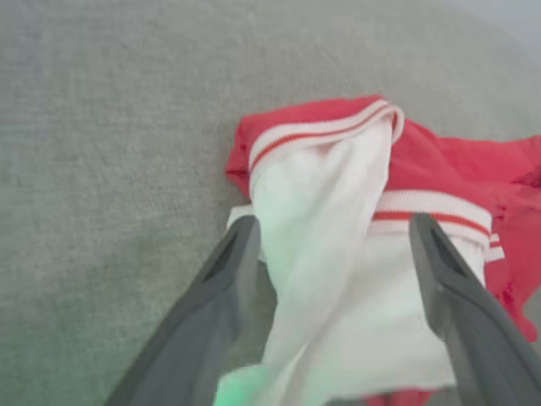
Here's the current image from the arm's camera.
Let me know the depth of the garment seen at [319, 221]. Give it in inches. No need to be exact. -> 5 in
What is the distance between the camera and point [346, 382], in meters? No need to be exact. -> 0.13 m
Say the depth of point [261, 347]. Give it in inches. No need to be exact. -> 6 in
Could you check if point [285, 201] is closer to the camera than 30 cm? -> Yes
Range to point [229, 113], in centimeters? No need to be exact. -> 19 cm
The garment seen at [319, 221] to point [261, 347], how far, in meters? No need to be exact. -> 0.06 m
